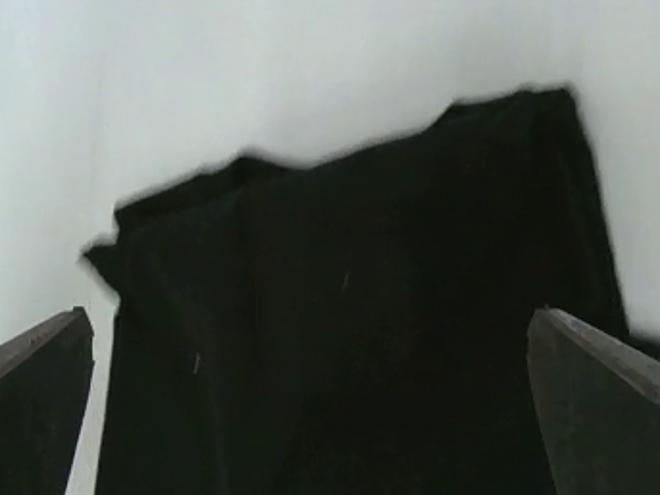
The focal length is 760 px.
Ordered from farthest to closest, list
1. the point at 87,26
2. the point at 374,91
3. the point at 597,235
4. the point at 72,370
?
the point at 87,26, the point at 374,91, the point at 597,235, the point at 72,370

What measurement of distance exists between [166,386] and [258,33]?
0.689 feet

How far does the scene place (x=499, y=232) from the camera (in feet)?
1.130

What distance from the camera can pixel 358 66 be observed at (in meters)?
0.410

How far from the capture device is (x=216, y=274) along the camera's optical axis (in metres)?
0.405

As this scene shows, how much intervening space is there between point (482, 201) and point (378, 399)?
104 millimetres

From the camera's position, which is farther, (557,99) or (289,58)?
(289,58)

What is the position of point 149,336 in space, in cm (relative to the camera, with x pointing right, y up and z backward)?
(-10.1, -4.9, -41.7)

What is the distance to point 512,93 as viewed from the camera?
0.362 m

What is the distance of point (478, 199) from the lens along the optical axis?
352 mm

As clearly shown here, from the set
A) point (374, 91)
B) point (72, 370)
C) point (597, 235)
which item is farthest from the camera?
point (374, 91)

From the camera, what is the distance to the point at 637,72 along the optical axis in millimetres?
345

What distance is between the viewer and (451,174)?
361 millimetres

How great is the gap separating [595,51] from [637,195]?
0.243 ft

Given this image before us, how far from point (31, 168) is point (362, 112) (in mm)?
240

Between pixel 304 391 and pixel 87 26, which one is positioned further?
pixel 87 26

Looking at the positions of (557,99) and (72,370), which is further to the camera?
(557,99)

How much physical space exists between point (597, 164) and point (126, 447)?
283 mm

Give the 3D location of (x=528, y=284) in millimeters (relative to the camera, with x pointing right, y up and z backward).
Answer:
(87, -16, -333)

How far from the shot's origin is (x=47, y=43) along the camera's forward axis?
515 mm

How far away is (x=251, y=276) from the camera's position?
1.297 ft

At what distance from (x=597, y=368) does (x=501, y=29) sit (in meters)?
0.298

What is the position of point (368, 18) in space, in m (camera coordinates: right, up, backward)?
(0.021, 0.126, -0.414)
